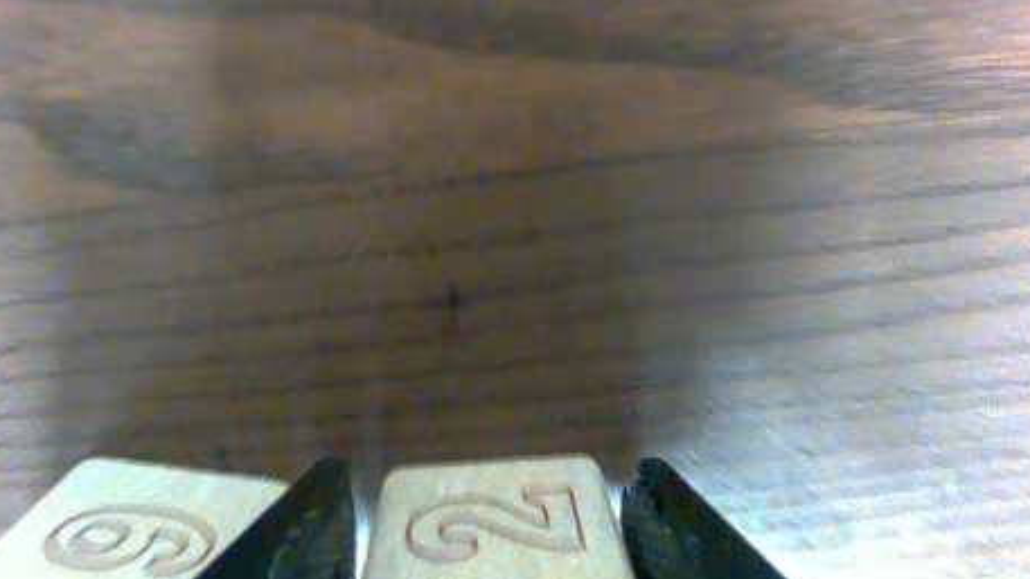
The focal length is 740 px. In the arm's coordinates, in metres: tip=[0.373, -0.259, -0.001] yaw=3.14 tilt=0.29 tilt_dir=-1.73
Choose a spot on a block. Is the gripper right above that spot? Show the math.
Block: at (494, 571)
Where the gripper would land: (476, 502)
Offset right in the picture ≈ 0.001 m
Offset up in the picture ≈ 0.005 m (as if seen from straight overhead; perspective puts the point's pixel below the landing spot)
Picture right, in the arm's axes = (cos(yaw), sin(yaw)) = (cos(3.14), sin(3.14)) = (-1.000, 0.002)
Picture up, in the arm's axes = (-sin(yaw), cos(yaw)) = (-0.002, -1.000)
Move = offset right · picture right + offset up · picture up = 0.001 · (-1.000, 0.002) + 0.005 · (-0.002, -1.000) = (-0.001, -0.005) m
New position = tip + move = (0.373, -0.259) + (-0.001, -0.005) = (0.372, -0.264) m
Length of the move = √((-0.001)² + (-0.005)²) = 0.005 m
Lined up (within 0.02 m)? 0.005 < 0.02, so yes
